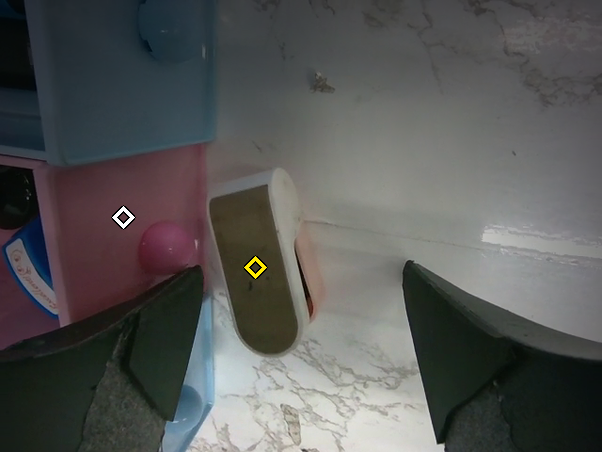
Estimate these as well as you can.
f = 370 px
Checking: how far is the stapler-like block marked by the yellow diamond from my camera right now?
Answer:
12.7 cm.
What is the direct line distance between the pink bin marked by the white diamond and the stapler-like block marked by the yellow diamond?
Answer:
4.5 cm.
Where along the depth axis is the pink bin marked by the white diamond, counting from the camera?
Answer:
11.7 cm.
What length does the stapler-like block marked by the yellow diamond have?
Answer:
6.1 cm.
